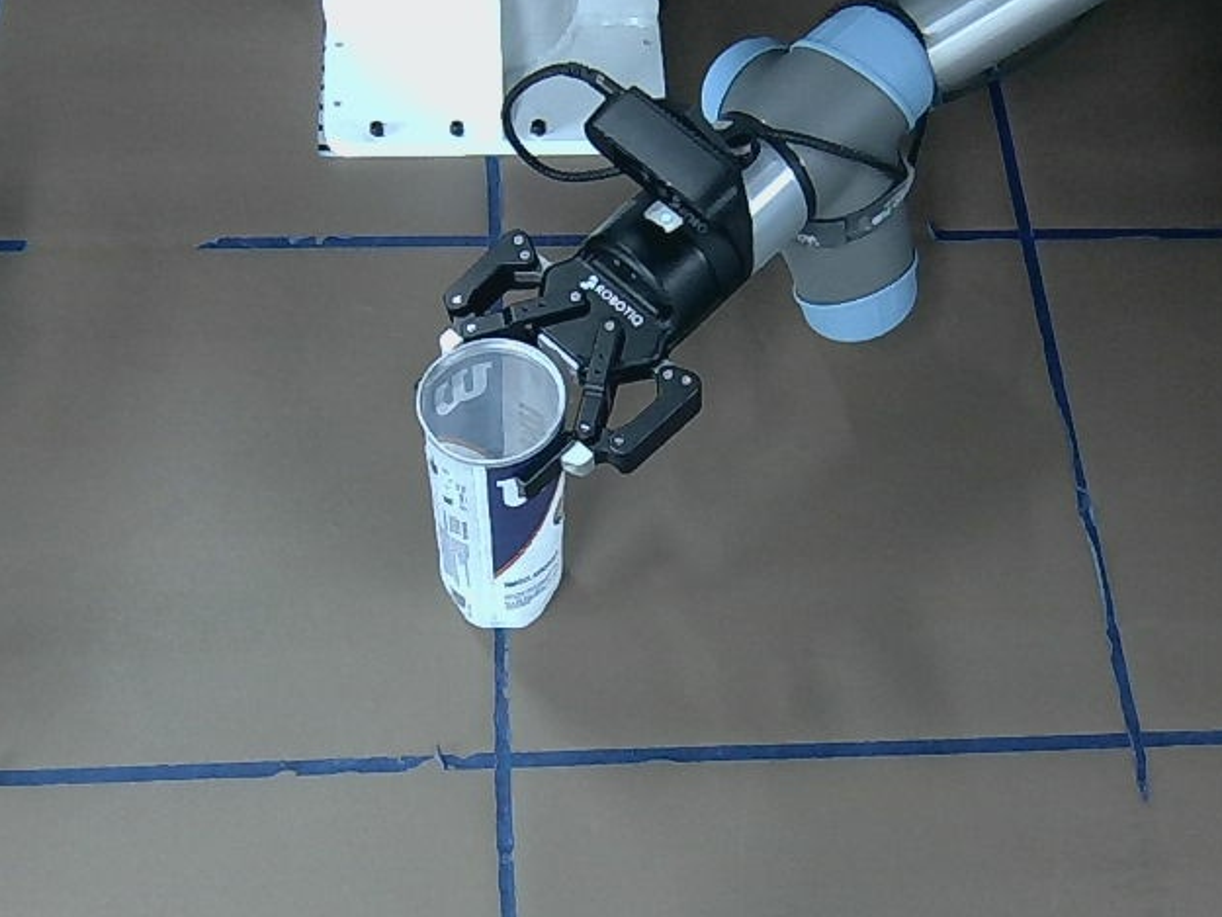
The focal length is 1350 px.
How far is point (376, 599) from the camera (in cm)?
87.6
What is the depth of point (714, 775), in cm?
83.5
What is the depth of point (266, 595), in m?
0.876
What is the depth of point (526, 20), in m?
1.008
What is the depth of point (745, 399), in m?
0.953
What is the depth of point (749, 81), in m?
0.884
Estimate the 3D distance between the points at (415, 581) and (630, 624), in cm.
14.3
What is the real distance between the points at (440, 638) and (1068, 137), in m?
0.641
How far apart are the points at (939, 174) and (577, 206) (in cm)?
28.2
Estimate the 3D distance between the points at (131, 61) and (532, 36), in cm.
31.5
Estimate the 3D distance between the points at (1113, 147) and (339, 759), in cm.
75.9
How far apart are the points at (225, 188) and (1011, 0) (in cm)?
56.4
